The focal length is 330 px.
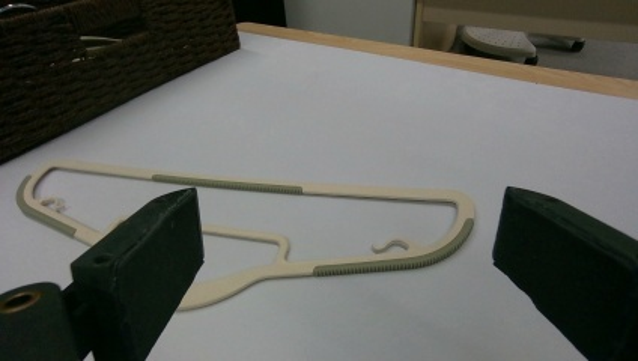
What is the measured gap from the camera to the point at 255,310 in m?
0.20

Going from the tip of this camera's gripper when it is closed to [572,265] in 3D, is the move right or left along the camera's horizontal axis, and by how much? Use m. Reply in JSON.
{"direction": "right", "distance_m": 0.047}

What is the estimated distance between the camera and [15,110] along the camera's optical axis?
33.9 cm

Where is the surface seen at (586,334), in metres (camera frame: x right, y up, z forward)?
(0.057, -0.033, 0.070)

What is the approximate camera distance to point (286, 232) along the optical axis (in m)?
0.25

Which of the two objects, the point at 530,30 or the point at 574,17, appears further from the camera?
the point at 530,30

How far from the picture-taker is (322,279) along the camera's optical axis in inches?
8.41

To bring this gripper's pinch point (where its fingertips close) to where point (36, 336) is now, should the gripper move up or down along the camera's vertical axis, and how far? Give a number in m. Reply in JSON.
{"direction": "down", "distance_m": 0.017}

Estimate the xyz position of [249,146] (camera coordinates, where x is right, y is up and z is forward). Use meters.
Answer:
(-0.071, 0.034, 0.334)

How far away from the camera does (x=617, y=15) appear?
1042 millimetres

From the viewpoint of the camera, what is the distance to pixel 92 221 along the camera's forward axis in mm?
274

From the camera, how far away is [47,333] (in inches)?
1.96

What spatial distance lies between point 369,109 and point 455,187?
0.14m

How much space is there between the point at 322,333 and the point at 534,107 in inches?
12.26

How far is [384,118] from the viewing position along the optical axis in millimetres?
349

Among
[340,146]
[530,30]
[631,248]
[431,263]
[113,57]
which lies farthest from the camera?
[530,30]

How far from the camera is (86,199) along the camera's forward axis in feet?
0.97

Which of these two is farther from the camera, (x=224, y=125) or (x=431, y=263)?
(x=224, y=125)

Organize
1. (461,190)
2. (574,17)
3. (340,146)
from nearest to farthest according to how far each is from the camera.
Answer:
(461,190) < (340,146) < (574,17)

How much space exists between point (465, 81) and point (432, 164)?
165 mm

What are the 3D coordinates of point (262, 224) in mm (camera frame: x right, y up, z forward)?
(-43, -35, 253)

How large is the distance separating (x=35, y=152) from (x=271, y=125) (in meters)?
0.27

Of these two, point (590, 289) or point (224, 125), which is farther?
point (224, 125)

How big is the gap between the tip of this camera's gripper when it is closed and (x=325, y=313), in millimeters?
112

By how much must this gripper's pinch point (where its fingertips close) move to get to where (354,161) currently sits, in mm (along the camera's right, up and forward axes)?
(24, 23, 188)

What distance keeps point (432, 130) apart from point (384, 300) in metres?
0.19

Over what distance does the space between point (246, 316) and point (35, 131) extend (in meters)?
0.34
